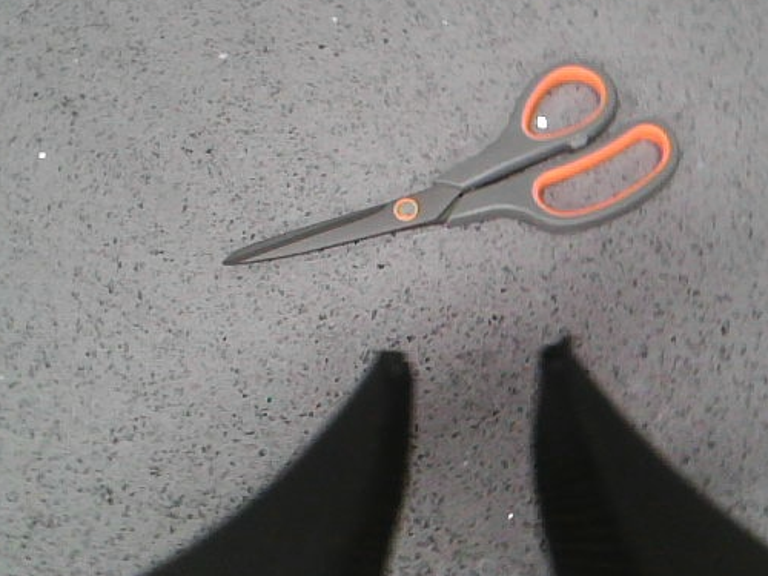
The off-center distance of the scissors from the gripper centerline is 1.1 centimeters right.
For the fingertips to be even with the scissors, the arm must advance 21.3 centimeters.
